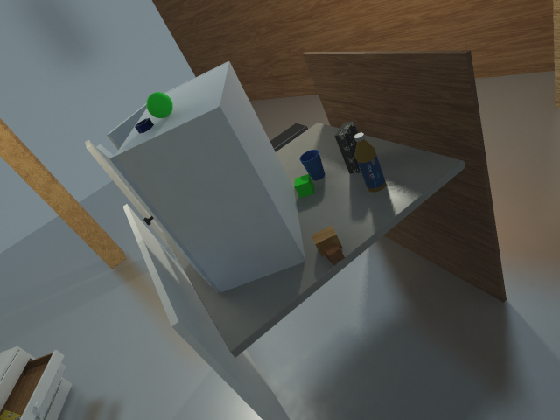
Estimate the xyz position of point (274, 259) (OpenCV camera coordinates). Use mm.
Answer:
(-17, 149, 1147)

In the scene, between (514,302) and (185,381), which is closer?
(514,302)

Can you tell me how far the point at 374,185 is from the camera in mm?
1257

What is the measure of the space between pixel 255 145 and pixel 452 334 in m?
1.207

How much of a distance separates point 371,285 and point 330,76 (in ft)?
3.538

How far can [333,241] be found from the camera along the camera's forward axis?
1.121 meters

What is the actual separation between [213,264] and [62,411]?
6.162ft

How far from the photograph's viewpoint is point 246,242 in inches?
43.49

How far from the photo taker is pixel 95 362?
8.124 feet

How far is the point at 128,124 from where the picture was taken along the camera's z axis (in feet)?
3.959

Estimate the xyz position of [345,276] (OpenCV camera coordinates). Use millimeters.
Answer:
(367, 377, 2135)

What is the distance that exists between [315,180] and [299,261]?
1.427 ft

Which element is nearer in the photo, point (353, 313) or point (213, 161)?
point (213, 161)

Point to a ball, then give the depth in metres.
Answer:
(159,105), 0.966 metres

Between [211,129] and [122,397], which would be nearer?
[211,129]

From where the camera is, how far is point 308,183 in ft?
4.570

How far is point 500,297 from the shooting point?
1633 millimetres

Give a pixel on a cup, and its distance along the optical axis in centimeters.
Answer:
(313, 164), 143.0 centimeters

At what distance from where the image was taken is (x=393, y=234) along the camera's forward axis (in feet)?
7.017

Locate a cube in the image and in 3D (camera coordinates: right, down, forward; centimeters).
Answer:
(304, 185), at (8.9, -8.9, 140.2)

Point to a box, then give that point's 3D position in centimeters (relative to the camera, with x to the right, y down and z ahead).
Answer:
(348, 145), at (24.1, -22.6, 133.4)
